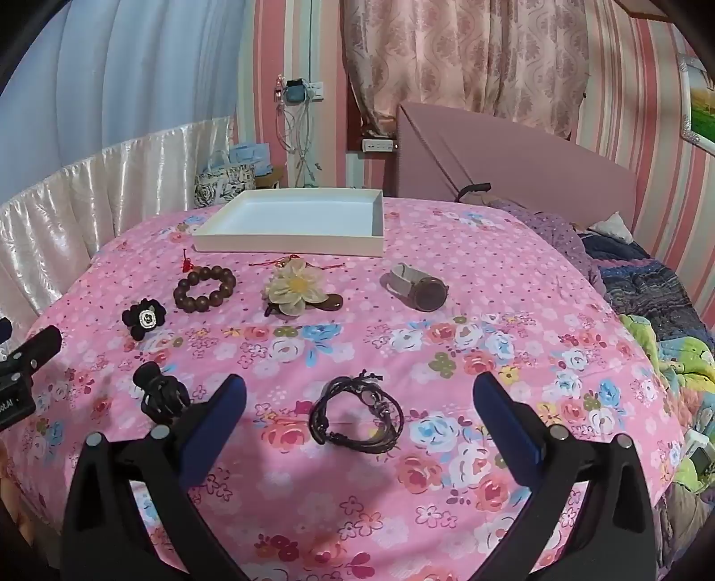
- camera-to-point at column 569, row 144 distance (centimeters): 109.0
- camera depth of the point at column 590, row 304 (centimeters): 31.7
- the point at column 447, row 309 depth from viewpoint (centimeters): 31.8
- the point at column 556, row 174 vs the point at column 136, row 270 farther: point at column 556, row 174
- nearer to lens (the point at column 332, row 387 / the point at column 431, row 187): point at column 332, row 387
